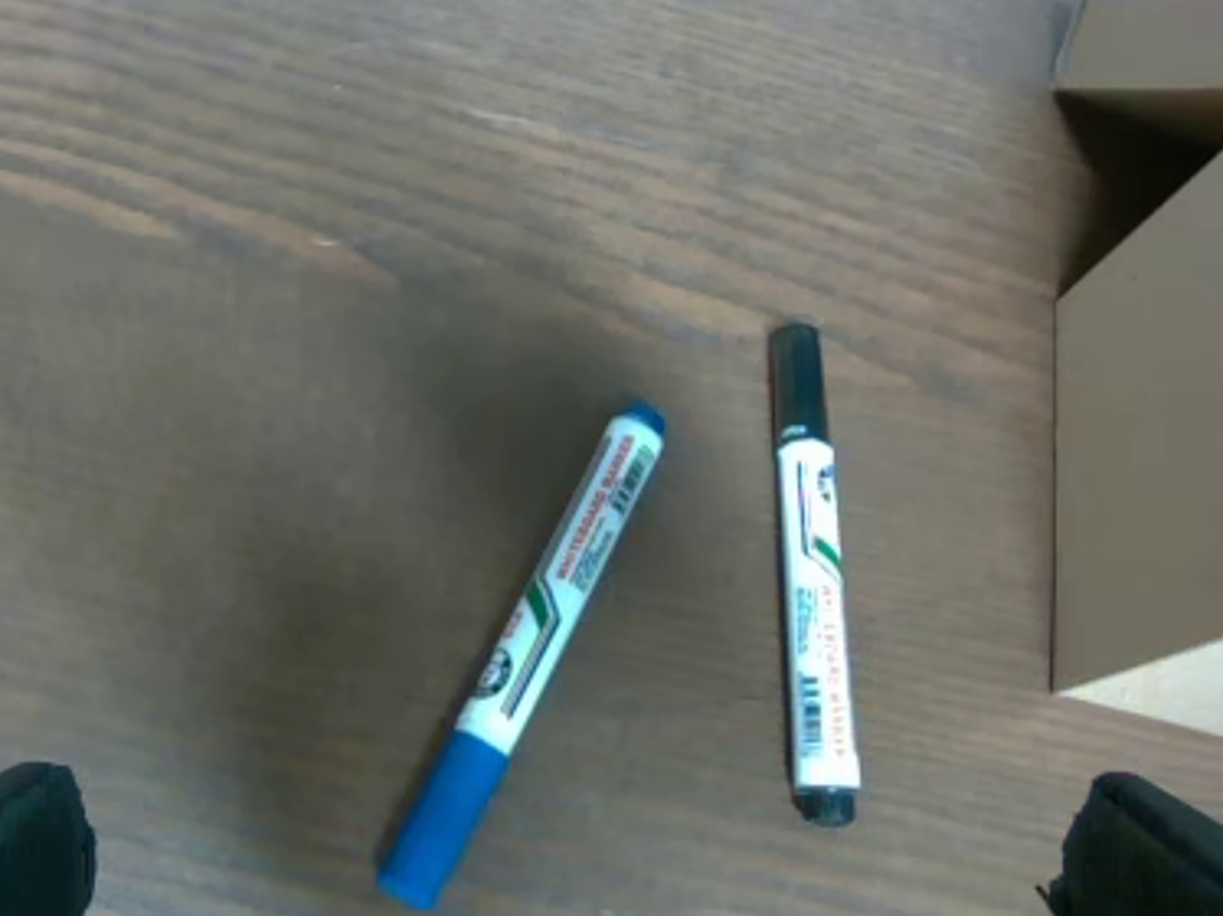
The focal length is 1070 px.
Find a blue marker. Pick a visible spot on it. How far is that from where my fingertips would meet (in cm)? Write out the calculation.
Where the fingertips would meet: at (559, 829), depth ≈ 9.5 cm
Blue marker: at (443, 822), depth ≈ 24.2 cm
Forward = object depth - fingertip depth = 24.2 - 9.5 = 14.7 cm
Right of the fingertips ≈ -2.8 cm
Down from the fingertips ≈ 5.1 cm
Total distance = √(forward² + right² + down²) = √(14.7² + (-2.8)² + 5.1²) = 15.8 cm
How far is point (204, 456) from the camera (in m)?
0.28
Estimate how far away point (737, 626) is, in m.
0.29
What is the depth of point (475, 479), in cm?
29.1
